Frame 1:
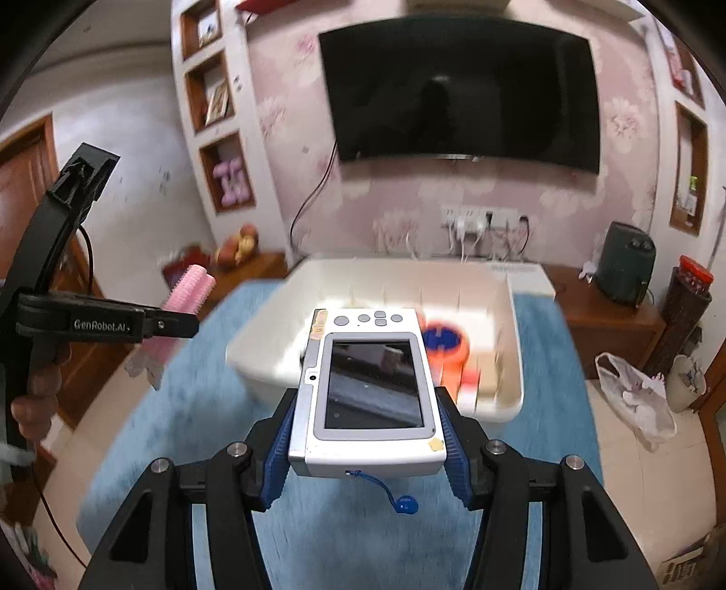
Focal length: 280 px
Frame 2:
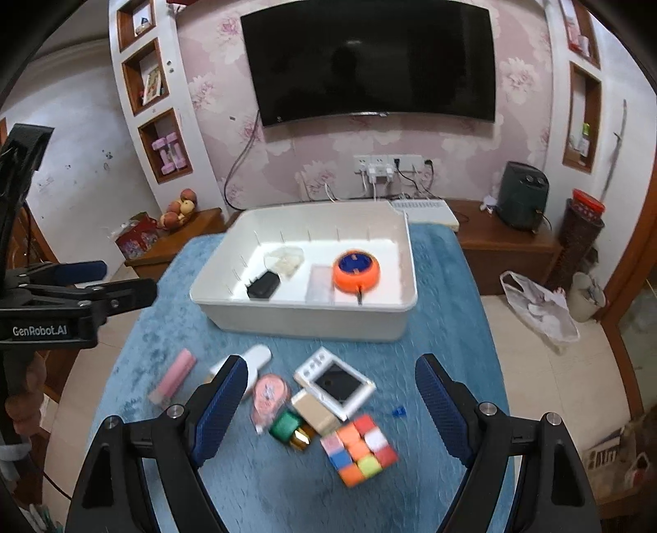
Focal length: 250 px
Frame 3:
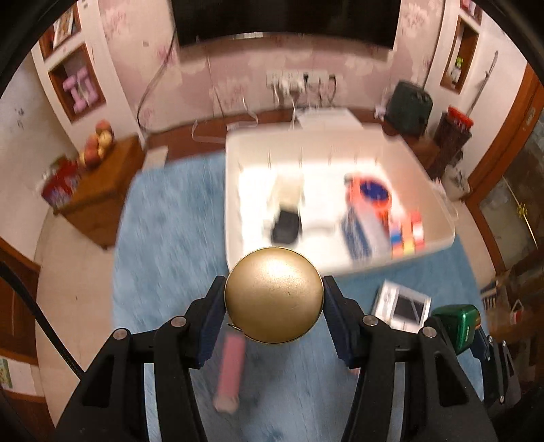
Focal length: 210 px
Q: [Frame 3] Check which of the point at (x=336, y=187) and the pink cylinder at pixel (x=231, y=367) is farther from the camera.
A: point at (x=336, y=187)
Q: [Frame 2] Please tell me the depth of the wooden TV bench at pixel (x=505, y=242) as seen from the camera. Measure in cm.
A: 89.4
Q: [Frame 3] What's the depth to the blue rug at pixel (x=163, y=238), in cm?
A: 31.2
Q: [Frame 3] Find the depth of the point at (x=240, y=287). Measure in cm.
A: 10.2
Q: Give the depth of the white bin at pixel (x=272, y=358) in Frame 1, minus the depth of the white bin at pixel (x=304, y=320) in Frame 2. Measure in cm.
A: 6.1
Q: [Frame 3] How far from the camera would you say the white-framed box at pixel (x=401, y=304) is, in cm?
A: 23.3
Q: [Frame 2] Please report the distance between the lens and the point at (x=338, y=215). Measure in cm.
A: 45.7
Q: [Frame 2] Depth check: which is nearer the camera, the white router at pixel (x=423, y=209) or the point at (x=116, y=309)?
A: point at (x=116, y=309)
